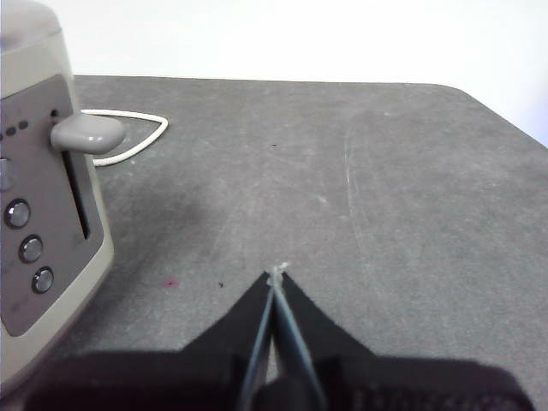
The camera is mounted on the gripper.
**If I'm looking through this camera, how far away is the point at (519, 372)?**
The scene depth at the point at (519, 372) is 9.4 in.

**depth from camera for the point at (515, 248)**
Along the camera's viewing axis, the point at (515, 248) is 13.4 in out.

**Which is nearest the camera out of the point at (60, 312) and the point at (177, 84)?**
Between the point at (177, 84) and the point at (60, 312), the nearer to the camera turns out to be the point at (60, 312).

